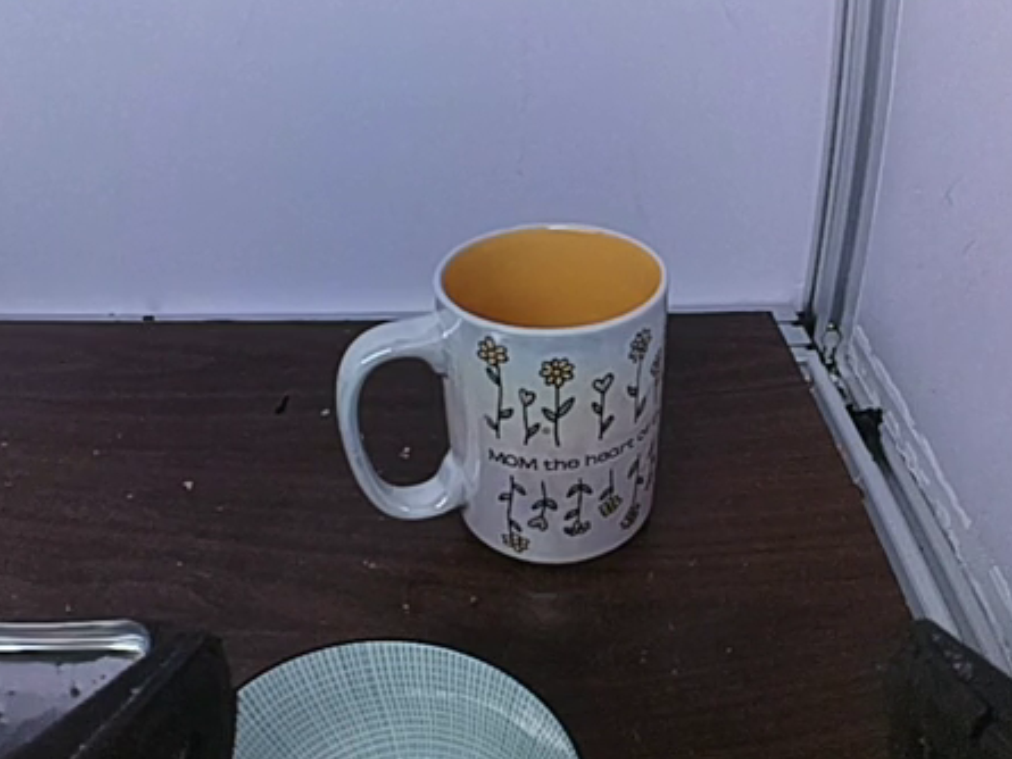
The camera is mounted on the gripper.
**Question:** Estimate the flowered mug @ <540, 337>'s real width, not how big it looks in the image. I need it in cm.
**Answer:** about 11.7 cm

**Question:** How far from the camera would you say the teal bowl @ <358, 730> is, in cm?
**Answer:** about 20.0 cm

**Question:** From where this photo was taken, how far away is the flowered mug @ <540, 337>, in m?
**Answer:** about 0.249 m

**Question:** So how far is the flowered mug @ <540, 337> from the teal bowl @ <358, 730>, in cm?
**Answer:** about 13.9 cm

